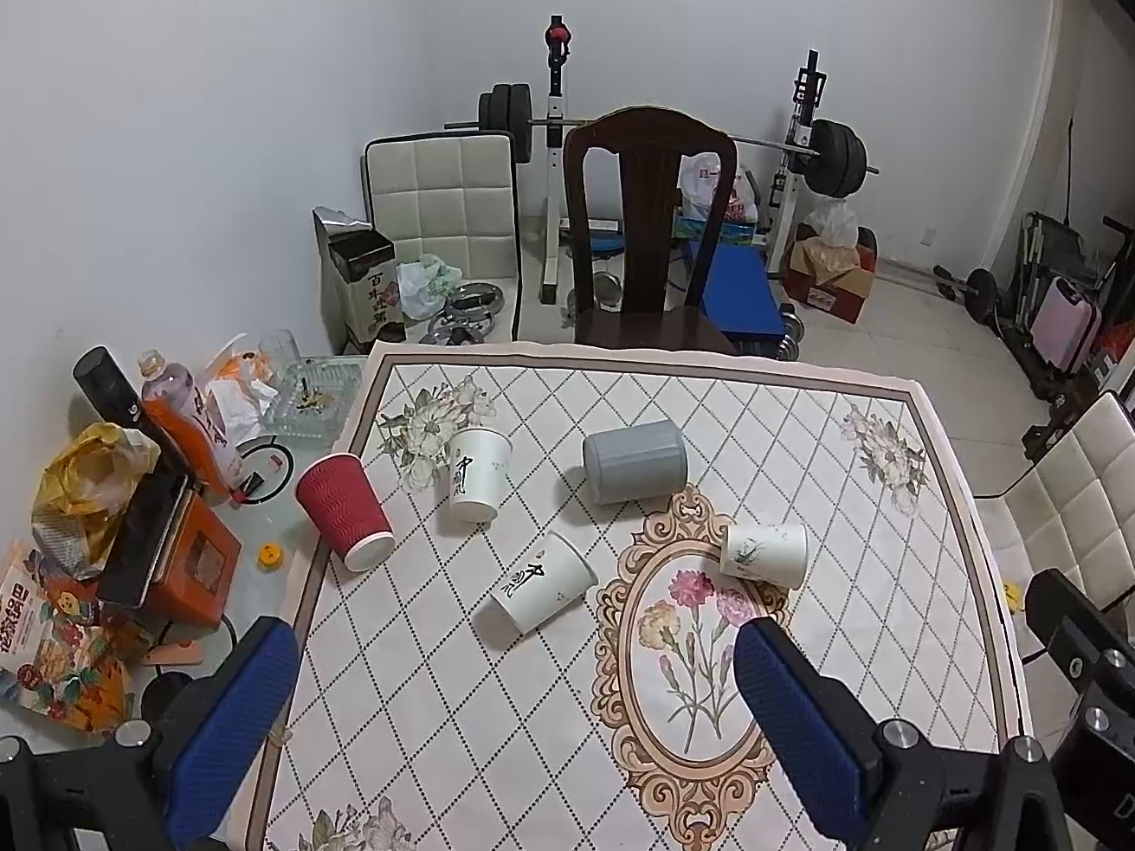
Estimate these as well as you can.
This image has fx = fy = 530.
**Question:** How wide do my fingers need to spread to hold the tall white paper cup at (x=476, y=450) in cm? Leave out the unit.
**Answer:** 6.1

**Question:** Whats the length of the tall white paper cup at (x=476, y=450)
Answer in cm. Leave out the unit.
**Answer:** 10.3

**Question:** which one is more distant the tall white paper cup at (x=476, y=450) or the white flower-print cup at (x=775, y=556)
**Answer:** tall white paper cup

